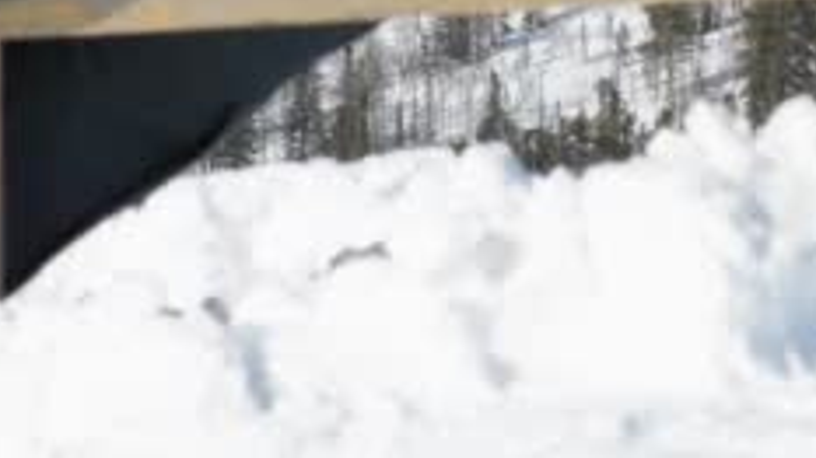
depth to the black pants: 300 cm.
